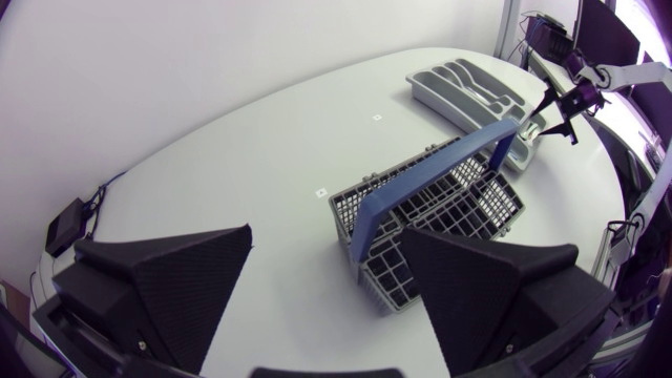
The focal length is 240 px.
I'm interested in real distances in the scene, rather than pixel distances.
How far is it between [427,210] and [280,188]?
0.897 feet

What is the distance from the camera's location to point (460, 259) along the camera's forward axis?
6.2cm

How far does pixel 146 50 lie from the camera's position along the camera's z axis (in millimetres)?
381

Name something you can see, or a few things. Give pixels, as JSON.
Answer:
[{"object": "small black box", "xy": [69, 223]}]

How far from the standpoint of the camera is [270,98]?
632mm

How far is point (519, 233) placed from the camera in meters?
0.312

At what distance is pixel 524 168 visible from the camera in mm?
358

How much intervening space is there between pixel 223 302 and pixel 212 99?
61.5 centimetres

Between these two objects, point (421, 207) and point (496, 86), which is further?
point (496, 86)

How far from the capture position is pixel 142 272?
1.60 inches

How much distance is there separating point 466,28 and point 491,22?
0.303m

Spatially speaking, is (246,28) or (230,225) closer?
(230,225)

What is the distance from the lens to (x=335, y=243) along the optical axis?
35.7 cm

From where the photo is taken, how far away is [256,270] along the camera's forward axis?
1.110 ft

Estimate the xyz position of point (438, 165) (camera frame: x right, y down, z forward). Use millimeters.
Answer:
(83, -4, 162)

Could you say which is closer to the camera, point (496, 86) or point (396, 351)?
point (396, 351)

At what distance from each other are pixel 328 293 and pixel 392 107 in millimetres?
440

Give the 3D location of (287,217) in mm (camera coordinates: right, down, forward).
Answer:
(-66, 79, 394)
